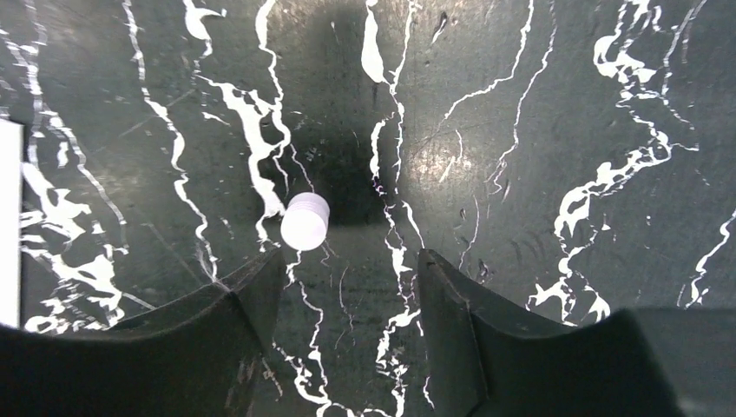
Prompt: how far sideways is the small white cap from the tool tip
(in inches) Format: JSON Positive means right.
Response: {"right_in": -0.8}

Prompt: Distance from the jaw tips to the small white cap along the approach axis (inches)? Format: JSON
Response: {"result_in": 0.8}

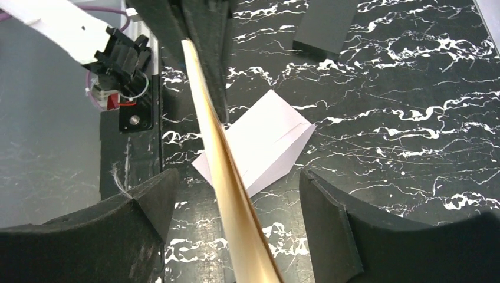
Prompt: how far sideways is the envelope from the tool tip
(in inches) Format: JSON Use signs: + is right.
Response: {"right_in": 1.8}

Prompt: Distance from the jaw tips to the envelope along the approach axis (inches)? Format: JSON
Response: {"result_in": 9.9}

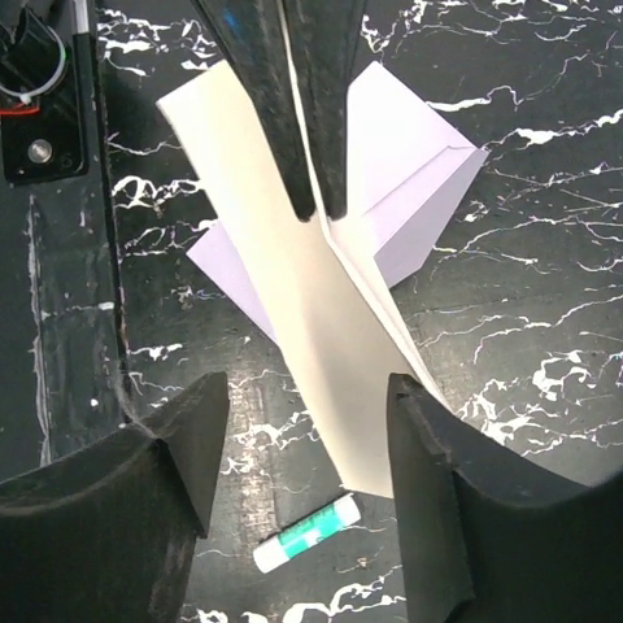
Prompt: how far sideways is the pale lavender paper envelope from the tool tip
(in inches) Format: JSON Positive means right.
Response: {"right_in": 3.0}

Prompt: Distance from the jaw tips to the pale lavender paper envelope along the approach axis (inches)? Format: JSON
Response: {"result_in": 11.7}

